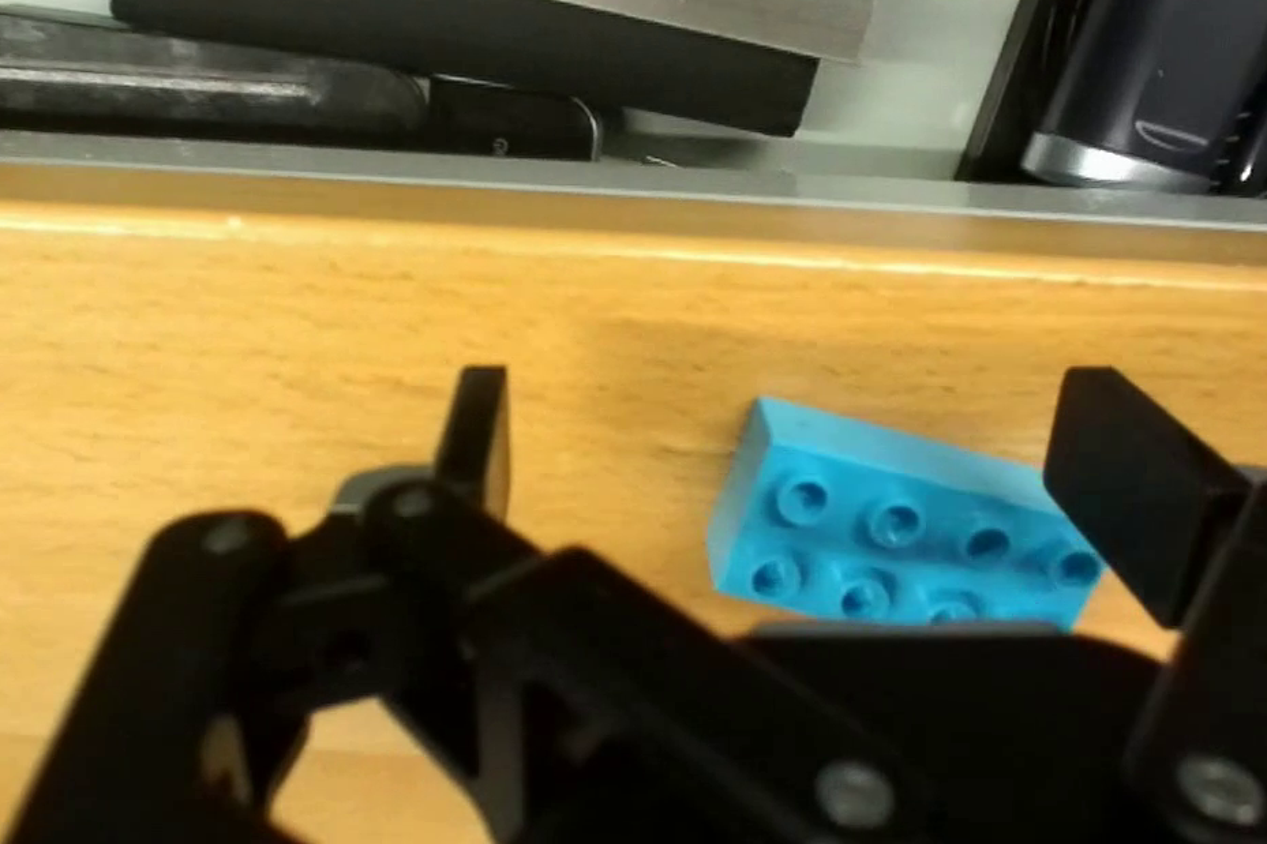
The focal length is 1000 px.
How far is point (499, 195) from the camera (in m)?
0.202
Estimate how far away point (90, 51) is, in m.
0.292
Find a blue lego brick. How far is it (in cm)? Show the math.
Pixel: (880, 525)
Edges: (723, 489), (1094, 586)
Size in pixels = √((1094 - 723)² + (586 - 489)²) = 383 px
Physical size ≈ 6.7 cm
Distance = focal length × physical size / size in pixels = 1000 × 6.7 / 383 = 17.5 cm
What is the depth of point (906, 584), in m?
0.179
